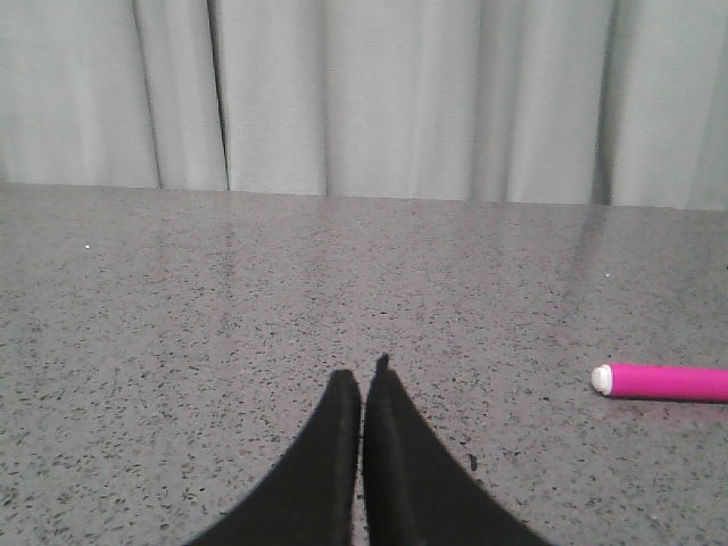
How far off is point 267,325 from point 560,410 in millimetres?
170

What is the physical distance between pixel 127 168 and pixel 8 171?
0.137m

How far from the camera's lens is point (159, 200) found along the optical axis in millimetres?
571

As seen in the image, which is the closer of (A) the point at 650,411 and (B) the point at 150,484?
(B) the point at 150,484

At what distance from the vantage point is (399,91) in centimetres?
59.9

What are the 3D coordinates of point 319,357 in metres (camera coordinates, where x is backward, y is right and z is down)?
(-0.308, -0.025, 0.059)

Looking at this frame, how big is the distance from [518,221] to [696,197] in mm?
225

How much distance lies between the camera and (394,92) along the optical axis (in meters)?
0.600

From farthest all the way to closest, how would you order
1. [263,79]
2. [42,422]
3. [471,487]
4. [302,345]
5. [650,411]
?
[263,79] > [302,345] > [650,411] > [42,422] > [471,487]

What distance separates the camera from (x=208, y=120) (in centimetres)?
58.3

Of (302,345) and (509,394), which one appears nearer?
(509,394)

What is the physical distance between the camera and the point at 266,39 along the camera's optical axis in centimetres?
55.3

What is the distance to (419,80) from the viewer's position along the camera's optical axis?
1.870 ft

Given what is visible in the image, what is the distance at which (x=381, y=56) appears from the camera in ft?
1.931

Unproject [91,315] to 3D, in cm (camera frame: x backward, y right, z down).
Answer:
(-34.6, -16.7, 4.0)

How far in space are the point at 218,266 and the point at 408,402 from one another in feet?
1.132

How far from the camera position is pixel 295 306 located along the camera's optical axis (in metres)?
0.365

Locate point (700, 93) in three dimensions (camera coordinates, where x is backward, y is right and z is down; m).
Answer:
(-0.577, 0.341, -0.159)

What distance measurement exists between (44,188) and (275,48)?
11.35 inches

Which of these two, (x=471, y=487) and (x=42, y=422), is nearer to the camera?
(x=471, y=487)

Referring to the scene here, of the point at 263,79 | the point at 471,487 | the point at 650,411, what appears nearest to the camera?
the point at 471,487

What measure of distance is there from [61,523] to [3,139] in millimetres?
537

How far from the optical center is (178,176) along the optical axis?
2.023 ft
